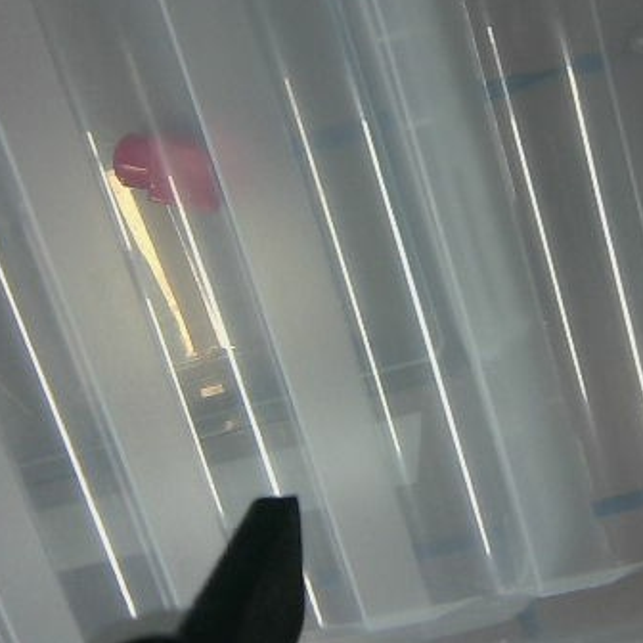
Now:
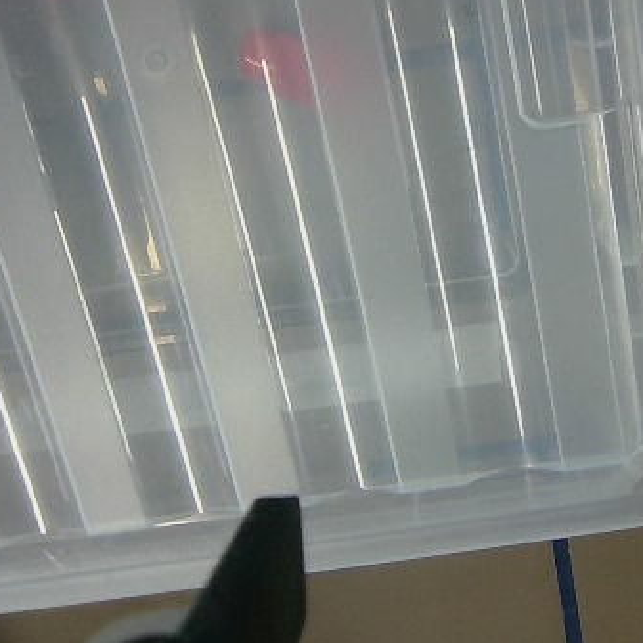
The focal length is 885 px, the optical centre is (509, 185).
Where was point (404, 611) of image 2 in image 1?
out of view
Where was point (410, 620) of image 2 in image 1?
out of view
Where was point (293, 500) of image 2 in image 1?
on the gripper
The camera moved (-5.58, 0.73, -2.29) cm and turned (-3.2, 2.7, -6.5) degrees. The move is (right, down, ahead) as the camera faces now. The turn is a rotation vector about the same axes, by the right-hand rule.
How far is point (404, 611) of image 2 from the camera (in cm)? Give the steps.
Match in image 1: out of view, so can't triangulate
Estimated depth ≈ 56.2 cm
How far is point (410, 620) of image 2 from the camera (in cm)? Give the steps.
Match in image 1: out of view, so can't triangulate
Estimated depth ≈ 56.3 cm
